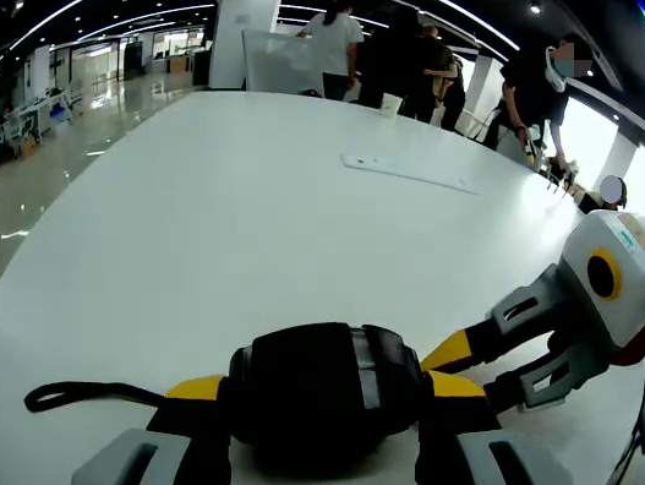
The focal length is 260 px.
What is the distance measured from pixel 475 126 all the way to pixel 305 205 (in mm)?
5807

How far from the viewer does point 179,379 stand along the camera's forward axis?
13.2 centimetres

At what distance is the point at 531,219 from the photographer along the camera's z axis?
471mm

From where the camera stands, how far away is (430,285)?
23.7cm

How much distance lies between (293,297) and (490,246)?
295 millimetres

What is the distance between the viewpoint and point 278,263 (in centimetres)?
22.7

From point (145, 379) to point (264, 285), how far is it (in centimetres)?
12.3

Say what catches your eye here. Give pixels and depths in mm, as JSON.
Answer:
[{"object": "tape measure", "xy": [326, 388], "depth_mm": 68}]

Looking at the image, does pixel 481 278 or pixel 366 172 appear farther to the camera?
pixel 366 172

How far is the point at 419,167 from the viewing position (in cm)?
49.0

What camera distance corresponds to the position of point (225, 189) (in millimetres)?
307

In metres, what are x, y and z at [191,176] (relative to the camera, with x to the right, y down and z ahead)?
(-0.184, -0.094, 0.321)

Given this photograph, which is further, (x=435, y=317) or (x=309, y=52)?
(x=309, y=52)

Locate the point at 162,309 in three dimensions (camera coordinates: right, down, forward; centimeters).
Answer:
(-12.9, 5.1, 17.2)

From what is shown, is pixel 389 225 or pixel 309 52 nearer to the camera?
pixel 389 225

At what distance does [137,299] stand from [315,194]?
237 millimetres

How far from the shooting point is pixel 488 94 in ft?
13.381

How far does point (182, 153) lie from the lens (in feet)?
1.235
